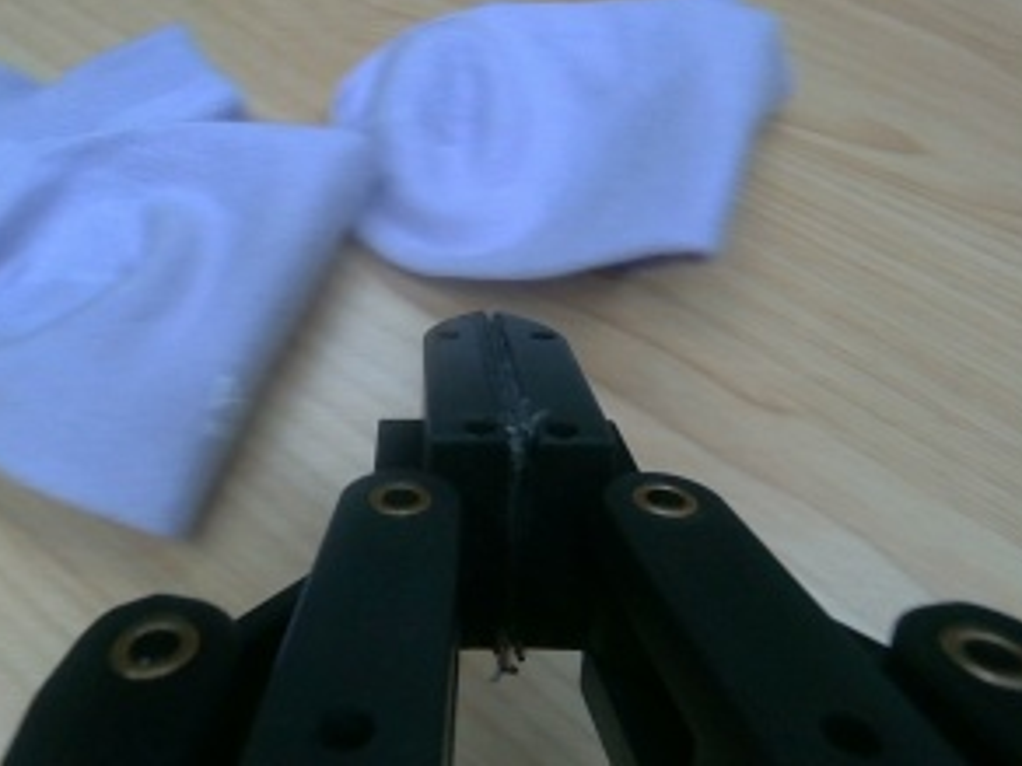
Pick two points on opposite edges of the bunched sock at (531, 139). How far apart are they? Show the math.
Actual size: about 8.1 cm
Opposite edges: (371, 152), (765, 121)
Size in the image = sqrt((765 - 371)^2 + (152 - 121)^2) = 395 px
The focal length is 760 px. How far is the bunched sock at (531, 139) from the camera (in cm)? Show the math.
Distance from the camera = focal length * actual size / size in the image = 760 * 8.1 / 395 = 15.6 cm
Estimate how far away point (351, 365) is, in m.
0.15
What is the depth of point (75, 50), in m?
0.19
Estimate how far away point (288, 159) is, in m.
0.16
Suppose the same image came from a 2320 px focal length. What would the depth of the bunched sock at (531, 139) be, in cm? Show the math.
Distance from the camera = focal length * actual size / size in the image = 2320 * 8.1 / 395 = 47.6 cm
